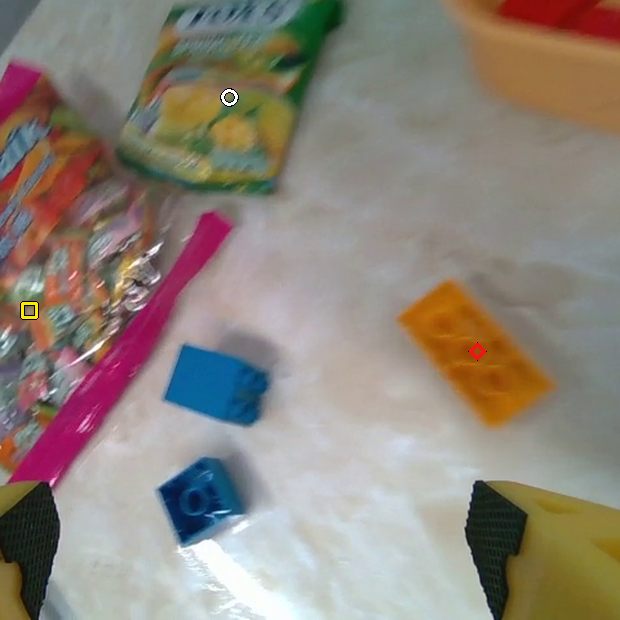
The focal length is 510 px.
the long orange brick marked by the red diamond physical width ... 1.2 inches
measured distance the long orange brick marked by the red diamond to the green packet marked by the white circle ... 8.3 inches
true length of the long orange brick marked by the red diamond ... 2.5 inches
